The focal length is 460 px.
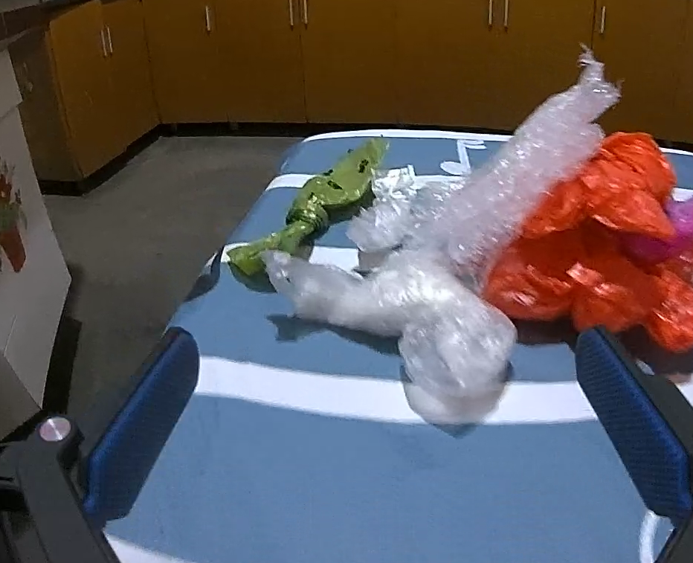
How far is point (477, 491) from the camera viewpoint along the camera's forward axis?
0.202 m

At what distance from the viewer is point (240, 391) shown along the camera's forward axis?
10.27 inches

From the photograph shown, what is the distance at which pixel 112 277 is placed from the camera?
1205 mm

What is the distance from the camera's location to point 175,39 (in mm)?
1683

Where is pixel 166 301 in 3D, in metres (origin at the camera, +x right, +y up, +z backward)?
(-0.465, -0.064, -1.118)

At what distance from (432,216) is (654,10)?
1.674 meters

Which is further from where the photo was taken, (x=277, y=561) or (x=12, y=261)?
(x=12, y=261)

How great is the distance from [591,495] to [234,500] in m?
0.175

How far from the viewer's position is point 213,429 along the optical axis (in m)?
0.239

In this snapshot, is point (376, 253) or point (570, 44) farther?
point (570, 44)

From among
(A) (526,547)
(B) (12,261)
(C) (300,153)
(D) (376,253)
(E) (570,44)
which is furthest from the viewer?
(E) (570,44)

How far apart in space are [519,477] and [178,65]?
6.719ft

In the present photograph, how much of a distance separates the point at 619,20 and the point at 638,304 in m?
1.640

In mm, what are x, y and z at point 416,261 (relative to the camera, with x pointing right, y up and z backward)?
(45, 13, -289)

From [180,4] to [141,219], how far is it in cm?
94.9

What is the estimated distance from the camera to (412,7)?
56.40 inches

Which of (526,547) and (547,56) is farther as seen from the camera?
(547,56)

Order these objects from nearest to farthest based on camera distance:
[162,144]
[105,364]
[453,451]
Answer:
1. [453,451]
2. [105,364]
3. [162,144]

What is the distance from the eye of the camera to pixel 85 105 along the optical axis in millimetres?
1482

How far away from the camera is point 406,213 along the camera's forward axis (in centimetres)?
36.7

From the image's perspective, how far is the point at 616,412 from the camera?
0.290ft

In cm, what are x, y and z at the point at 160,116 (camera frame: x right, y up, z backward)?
(-90.0, 74.6, -194.2)

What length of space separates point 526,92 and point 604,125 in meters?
0.363
